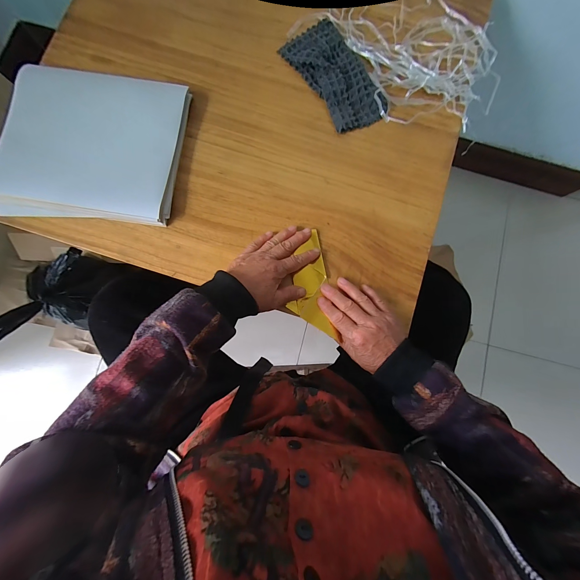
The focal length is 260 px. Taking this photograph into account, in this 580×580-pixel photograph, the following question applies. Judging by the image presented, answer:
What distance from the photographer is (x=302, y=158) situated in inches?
15.75

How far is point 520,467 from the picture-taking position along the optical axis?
248mm

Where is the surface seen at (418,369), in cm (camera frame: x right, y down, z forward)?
(15.2, 9.5, 30.4)

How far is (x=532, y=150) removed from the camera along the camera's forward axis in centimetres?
76.8

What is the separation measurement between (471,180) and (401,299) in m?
0.953

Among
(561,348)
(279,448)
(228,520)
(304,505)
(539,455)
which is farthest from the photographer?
(561,348)

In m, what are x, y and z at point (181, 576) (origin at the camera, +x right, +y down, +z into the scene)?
(-0.058, 0.154, 0.138)

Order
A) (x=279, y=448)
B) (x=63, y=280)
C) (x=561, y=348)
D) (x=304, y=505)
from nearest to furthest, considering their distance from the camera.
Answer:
1. (x=304, y=505)
2. (x=279, y=448)
3. (x=63, y=280)
4. (x=561, y=348)

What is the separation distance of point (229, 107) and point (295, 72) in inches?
4.86

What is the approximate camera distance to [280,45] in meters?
0.420

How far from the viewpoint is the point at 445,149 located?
0.409 m

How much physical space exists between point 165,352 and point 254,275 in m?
0.131

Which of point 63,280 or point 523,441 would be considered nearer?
point 523,441

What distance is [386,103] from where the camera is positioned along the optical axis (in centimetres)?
40.4

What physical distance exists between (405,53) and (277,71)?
20.5 centimetres

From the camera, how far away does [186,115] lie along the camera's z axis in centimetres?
39.3

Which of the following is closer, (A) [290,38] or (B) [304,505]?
(B) [304,505]

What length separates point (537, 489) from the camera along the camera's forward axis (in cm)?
23.2

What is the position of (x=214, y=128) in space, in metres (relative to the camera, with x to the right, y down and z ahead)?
(-0.118, -0.253, 0.400)

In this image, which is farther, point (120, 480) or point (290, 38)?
point (290, 38)

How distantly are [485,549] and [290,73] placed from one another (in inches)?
22.99

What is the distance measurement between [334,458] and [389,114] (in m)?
0.487

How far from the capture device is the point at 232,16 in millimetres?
425
